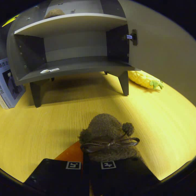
(1) Find the difference in distance from the camera, the spot at pixel [93, 50] versus the spot at pixel [31, 78]. Report lengths in meters. Roughly is fine. Answer in JSON.
Solution: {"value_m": 0.24}
(2) Let me know the depth of the spot at pixel [142, 144]. Report lengths in meters. Roughly is fine. Answer in JSON.
Solution: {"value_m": 0.16}
(3) I'm wondering how far the spot at pixel [127, 109] is from the spot at pixel [31, 78]. Report lengths in meters. Roughly is fine. Answer in JSON.
Solution: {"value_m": 0.30}
(4) Given the spot at pixel [127, 109] and the spot at pixel [71, 92], return the one closer to the camera. Answer in JSON.
Solution: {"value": "spot at pixel [127, 109]"}
(5) Give me the direct distance from the spot at pixel [142, 144] to the spot at pixel [71, 92]. Report lengths in meters. Roughly is fine. Answer in JSON.
Solution: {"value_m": 0.33}
(6) What distance separates the spot at pixel [104, 83] from the camera in meters? Roughly is fine. Answer in JSON.
Solution: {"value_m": 0.43}
(7) If I'm looking through this camera, how far away is the spot at pixel [66, 104] in meters? Roughly is fine. Answer in JSON.
Solution: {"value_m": 0.29}
